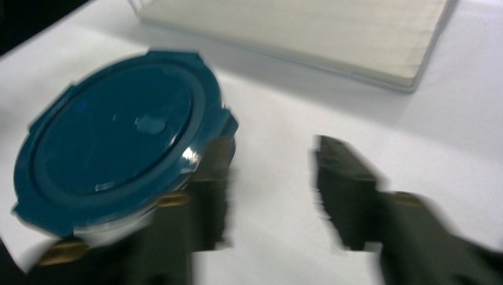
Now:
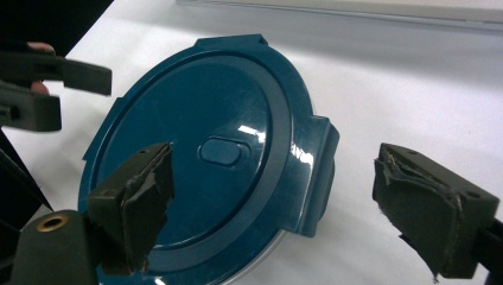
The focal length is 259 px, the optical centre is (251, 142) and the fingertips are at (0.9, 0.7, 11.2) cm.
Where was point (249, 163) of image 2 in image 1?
[170, 134]
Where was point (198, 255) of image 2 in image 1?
[120, 194]
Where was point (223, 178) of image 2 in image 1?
[149, 143]
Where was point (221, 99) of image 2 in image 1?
[158, 92]
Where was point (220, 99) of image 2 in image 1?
[157, 92]
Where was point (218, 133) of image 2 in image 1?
[151, 114]
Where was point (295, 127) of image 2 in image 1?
[207, 114]
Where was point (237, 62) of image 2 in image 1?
[176, 69]
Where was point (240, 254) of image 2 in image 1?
[151, 190]
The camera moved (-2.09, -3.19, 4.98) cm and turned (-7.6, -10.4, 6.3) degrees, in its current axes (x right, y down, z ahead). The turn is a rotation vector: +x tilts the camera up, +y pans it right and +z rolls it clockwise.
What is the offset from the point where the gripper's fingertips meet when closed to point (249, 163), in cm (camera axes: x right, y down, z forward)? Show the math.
Same point in image 1: (170, 134)
Lens distortion: small
Corrected for the turn = (170, 134) rotated by (7.6, 10.4, -6.3) degrees = (217, 106)
Shift in y = 106 − 163 = -57 px
Pixels from centre = 106 − 142 = -36 px
Depth = (focal length × move down − pixels from centre × move ahead) ÷ shift = (259 × (-3.19) − (-36) × 4.98) ÷ (-57) = (-826.21 − (-179.28)) ÷ (-57) = -646.93 ÷ (-57) = 11.3 cm
Right of the camera = (x − centre x) × depth ÷ focal length = (249 − 251) × 11.3 ÷ 259 = -0.1 cm
Down from the camera = (y − centre y) × depth ÷ focal length = (163 − 142) × 11.3 ÷ 259 = 0.9 cm
Offset = (right, down, depth) − fingertips = (-0.1, 0.9, 11.3) − (0.9, 0.7, 11.2) = (-1.0, 0.2, 0.1) cm
If I closed now, would that point be between the fingertips? yes
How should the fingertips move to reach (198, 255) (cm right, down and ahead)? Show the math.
Same point in image 1: (120, 194)
Lens distortion: small
Corrected for the turn = (120, 194) rotated by (7.6, 10.4, -6.3) degrees = (180, 167)
Shift in y = 167 − 255 = -88 px
Pixels from centre = 167 − 142 = 25 px
Depth = (focal length × move down − pixels from centre × move ahead) ÷ shift = (259 × (-3.19) − 25 × 4.98) ÷ (-88) = (-826.21 − 124.5) ÷ (-88) = -950.71 ÷ (-88) = 10.8 cm
Right of the camera = (x − centre x) × depth ÷ focal length = (198 − 251) × 10.8 ÷ 259 = -2.2 cm
Down from the camera = (y − centre y) × depth ÷ focal length = (255 − 142) × 10.8 ÷ 259 = 4.7 cm
Offset = (right, down, depth) − fingertips = (-2.2, 4.7, 10.8) − (0.9, 0.7, 11.2) = (-3.1, 4.0, -0.4) cm
If I closed now, would that point be between the fingertips? no
